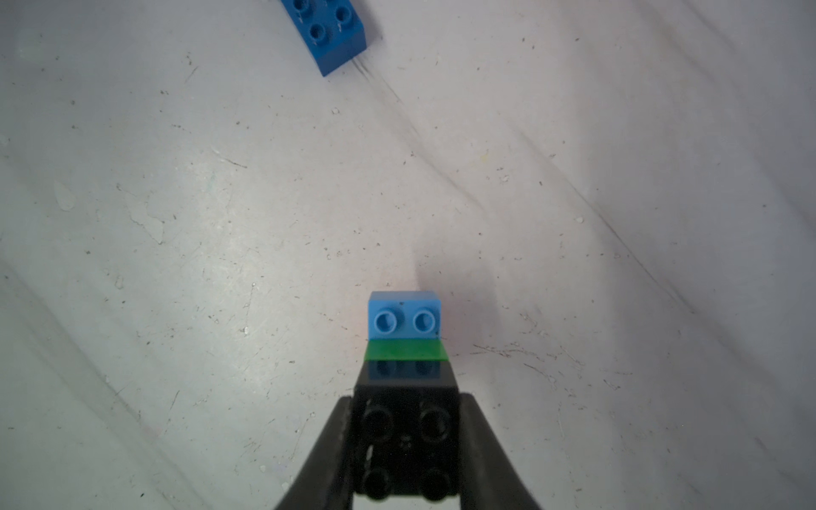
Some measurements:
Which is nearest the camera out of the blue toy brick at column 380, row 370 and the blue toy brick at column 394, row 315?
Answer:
the blue toy brick at column 380, row 370
